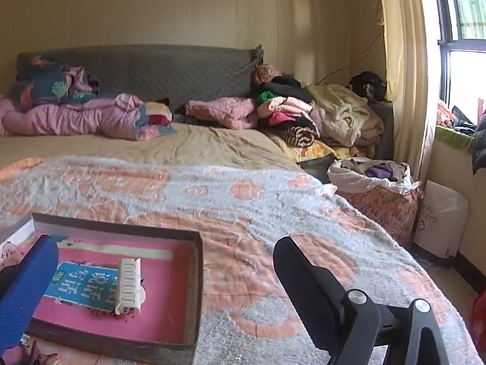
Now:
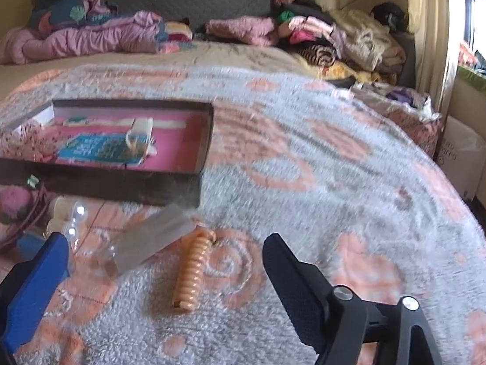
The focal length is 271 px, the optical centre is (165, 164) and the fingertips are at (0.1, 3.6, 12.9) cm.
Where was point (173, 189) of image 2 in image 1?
[167, 354]
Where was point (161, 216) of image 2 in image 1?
out of view
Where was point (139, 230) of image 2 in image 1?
out of view
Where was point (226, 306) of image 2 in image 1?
out of view
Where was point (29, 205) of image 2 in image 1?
[23, 362]
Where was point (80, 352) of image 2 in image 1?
out of view
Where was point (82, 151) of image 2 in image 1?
[67, 289]
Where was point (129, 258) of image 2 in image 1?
out of view
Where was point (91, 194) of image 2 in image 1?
[84, 348]
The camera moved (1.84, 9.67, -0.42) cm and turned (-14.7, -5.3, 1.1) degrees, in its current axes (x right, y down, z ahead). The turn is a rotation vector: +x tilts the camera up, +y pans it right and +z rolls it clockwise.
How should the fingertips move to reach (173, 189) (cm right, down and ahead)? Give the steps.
In image 1: (167, 354)
Lens distortion: too large to triangulate
Depth by eye ≈ 24.8 cm
Right of the camera = (x − centre x) × depth / focal length = (173 − 165) × 24.8 / 271 = 0.7 cm
Down from the camera = (y − centre y) × depth / focal length = (189 − 164) × 24.8 / 271 = 2.3 cm
Offset = (right, down, depth) − fingertips = (0.7, 2.3, 24.8) − (0.1, 3.6, 12.9) = (0.6, -1.3, 11.9) cm
Between the fingers? no
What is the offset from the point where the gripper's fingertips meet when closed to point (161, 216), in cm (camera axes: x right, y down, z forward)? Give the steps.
In image 1: out of view, so can't triangulate
Depth by eye ≈ 22.2 cm
Right of the camera = (x − centre x) × depth / focal length = (161 − 165) × 22.2 / 271 = -0.3 cm
Down from the camera = (y − centre y) × depth / focal length = (216 − 164) × 22.2 / 271 = 4.3 cm
Offset = (right, down, depth) − fingertips = (-0.3, 4.3, 22.2) − (0.1, 3.6, 12.9) = (-0.4, 0.7, 9.3) cm
Between the fingers? no
